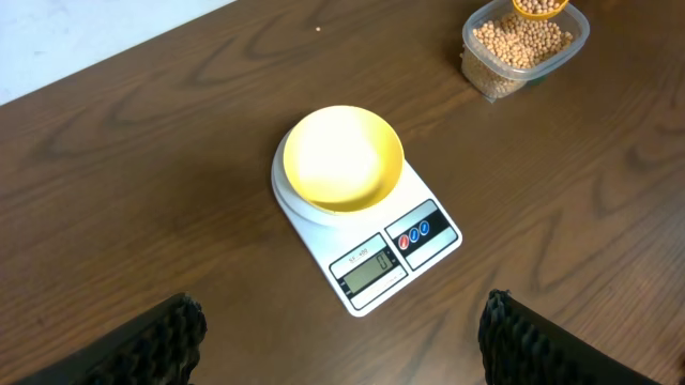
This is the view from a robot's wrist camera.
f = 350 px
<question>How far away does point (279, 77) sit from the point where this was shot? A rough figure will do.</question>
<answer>48 cm</answer>
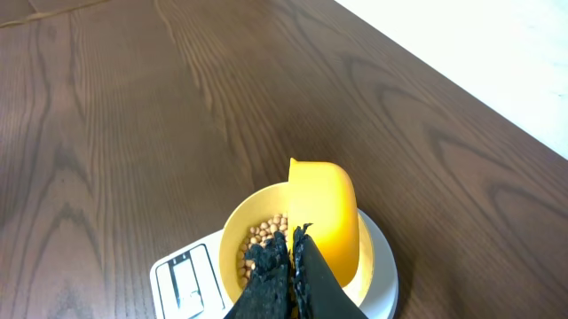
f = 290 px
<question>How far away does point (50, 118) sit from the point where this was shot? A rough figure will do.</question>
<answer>46 cm</answer>
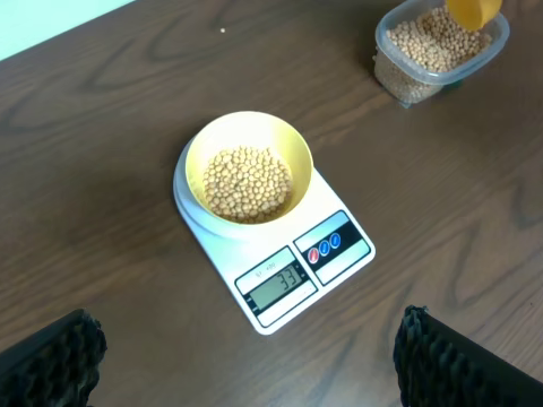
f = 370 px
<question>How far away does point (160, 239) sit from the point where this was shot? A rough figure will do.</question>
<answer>39 cm</answer>
